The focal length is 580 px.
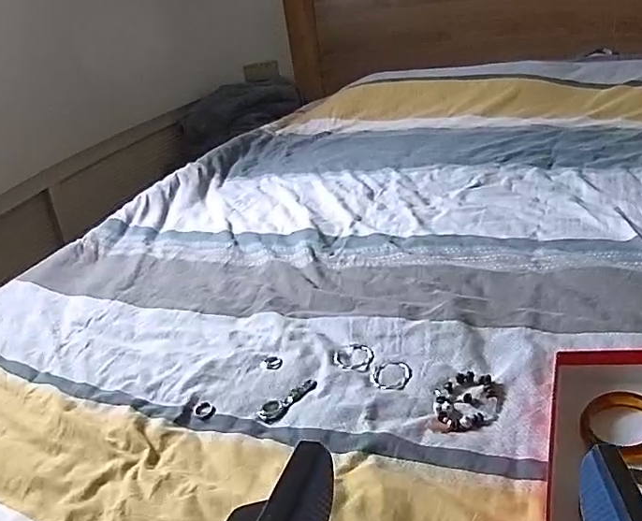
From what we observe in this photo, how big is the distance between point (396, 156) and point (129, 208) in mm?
616

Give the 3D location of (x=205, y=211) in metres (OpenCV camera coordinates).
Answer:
(-0.248, -0.104, 1.213)

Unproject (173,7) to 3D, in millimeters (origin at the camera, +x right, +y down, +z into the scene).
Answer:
(-637, -1010, 2128)

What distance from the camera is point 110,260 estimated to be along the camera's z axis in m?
1.048

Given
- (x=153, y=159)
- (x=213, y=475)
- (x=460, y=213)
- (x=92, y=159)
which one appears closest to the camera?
(x=213, y=475)

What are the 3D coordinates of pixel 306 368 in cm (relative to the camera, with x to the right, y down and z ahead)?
(-1.7, 11.3, 61.0)

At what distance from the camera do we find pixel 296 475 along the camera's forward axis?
10.0cm

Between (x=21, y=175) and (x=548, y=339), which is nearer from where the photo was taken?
(x=548, y=339)

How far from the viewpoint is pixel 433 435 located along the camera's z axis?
479mm

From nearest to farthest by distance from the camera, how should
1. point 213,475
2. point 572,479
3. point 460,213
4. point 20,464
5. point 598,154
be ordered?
point 572,479
point 213,475
point 20,464
point 460,213
point 598,154

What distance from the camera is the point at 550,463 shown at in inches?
15.43

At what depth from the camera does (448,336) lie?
0.599m

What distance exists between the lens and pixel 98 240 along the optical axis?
113.8 cm

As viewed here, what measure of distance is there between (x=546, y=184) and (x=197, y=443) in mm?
760

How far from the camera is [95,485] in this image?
516mm

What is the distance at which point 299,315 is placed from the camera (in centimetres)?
71.9

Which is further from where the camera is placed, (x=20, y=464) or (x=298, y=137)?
(x=298, y=137)

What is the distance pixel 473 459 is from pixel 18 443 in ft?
1.685

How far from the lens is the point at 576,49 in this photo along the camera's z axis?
171.0 cm

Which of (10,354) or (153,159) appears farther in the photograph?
(153,159)

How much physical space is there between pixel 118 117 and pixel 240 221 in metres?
1.184

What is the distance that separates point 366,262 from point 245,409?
32.3cm

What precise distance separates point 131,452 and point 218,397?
0.367 ft
